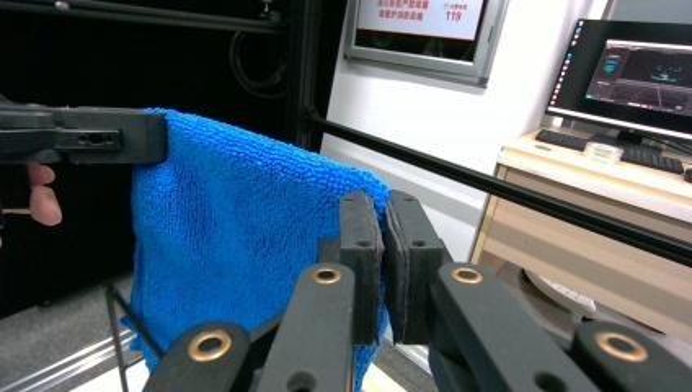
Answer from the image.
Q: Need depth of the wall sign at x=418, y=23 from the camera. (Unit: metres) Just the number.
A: 1.273
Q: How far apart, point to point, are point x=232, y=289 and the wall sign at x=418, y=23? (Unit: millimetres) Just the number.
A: 1321
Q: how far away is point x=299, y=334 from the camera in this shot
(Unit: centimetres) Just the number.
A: 5.3
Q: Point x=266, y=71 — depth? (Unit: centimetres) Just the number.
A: 139.7
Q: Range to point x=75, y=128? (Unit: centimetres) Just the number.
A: 15.0
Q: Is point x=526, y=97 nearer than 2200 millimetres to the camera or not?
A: Yes
